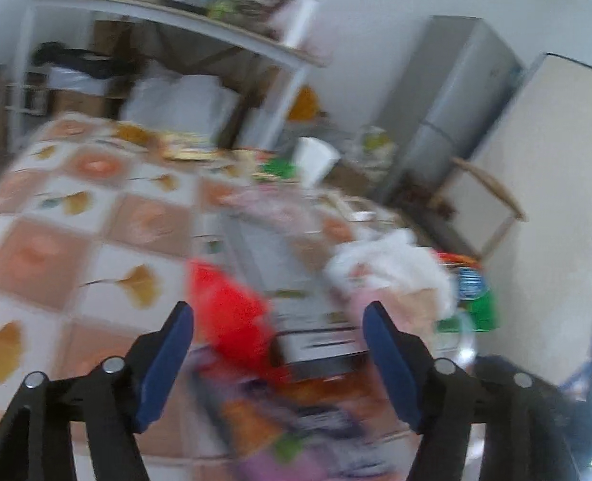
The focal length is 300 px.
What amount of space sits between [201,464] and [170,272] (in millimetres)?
176

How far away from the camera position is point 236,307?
0.151 meters

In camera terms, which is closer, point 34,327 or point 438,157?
point 34,327

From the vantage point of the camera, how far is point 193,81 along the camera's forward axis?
1.204m

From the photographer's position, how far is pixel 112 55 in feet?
3.856

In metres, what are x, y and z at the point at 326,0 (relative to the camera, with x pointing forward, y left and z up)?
(1.554, -0.248, 1.679)

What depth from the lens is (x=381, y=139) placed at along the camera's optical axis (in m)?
1.879

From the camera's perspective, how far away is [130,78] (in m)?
1.024

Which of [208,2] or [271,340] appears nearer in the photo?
[271,340]

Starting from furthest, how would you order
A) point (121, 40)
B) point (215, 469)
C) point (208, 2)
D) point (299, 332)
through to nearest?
point (121, 40) → point (208, 2) → point (299, 332) → point (215, 469)

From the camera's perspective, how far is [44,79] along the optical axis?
0.738 metres

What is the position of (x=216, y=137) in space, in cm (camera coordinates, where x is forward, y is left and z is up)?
(144.3, 41.3, 54.4)

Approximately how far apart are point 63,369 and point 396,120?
217.7cm

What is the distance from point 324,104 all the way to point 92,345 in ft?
7.218

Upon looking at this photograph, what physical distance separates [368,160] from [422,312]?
1756 mm

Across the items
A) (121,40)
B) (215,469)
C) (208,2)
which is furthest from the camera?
(121,40)

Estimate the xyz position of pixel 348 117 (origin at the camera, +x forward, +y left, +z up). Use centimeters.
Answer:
(211.9, -41.5, 95.0)

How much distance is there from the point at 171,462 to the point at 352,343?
15.9 centimetres

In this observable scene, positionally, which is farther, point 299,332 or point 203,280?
point 299,332

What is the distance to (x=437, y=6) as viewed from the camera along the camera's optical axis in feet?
5.113

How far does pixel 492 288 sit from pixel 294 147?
128.6 cm

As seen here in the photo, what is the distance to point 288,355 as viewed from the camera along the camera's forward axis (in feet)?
0.597

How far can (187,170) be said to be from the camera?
16.67 inches
